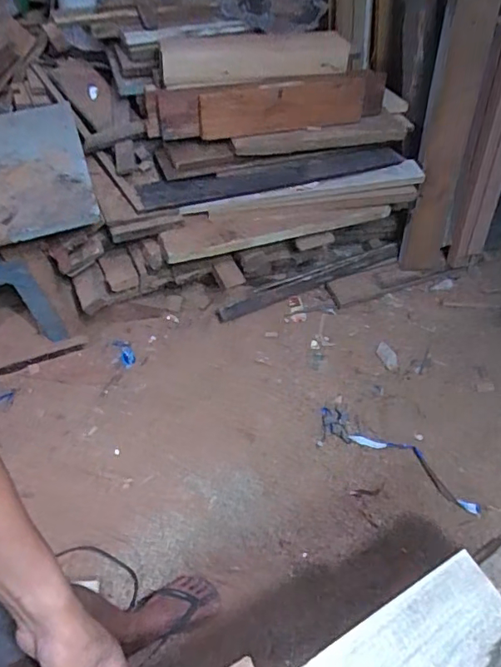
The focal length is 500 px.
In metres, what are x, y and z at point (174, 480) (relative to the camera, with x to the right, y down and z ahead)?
(-0.206, 0.397, 1.359)

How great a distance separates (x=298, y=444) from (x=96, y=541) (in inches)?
23.20

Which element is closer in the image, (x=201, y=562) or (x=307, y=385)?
(x=201, y=562)

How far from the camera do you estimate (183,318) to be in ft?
5.47

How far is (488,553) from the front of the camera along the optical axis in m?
0.70

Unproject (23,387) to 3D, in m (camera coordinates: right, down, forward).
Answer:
(-0.676, 0.160, 1.499)

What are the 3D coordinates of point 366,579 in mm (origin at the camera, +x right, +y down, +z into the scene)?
(285, 603, 1233)

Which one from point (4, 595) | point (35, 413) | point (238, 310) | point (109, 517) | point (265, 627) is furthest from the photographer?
point (238, 310)

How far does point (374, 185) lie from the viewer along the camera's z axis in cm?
147.6

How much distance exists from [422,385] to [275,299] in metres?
0.54

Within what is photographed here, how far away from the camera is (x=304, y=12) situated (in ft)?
5.58

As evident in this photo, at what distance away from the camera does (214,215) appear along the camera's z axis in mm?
1341

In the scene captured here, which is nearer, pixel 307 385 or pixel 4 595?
pixel 4 595

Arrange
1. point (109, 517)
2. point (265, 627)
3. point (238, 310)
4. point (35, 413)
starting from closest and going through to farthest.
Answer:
point (265, 627) < point (109, 517) < point (35, 413) < point (238, 310)

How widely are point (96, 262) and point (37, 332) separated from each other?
30.7 centimetres

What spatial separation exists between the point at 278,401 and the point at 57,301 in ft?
2.27

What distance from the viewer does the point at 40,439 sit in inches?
56.43

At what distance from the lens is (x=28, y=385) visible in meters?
1.50

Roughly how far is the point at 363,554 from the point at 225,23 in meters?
1.53

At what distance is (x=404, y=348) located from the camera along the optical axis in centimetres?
162.9

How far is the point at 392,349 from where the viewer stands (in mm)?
1601

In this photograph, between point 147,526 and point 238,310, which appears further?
point 238,310

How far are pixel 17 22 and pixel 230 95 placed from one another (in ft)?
3.15
